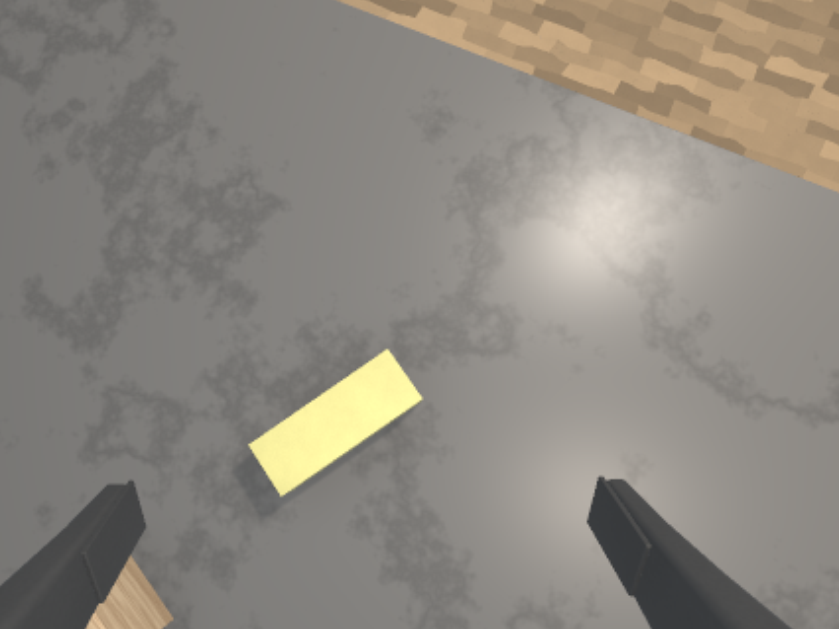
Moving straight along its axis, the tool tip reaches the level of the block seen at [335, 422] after 161 millimetres.
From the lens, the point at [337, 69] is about 344 millimetres away.
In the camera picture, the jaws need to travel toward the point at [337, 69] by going up.
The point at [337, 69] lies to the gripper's left.
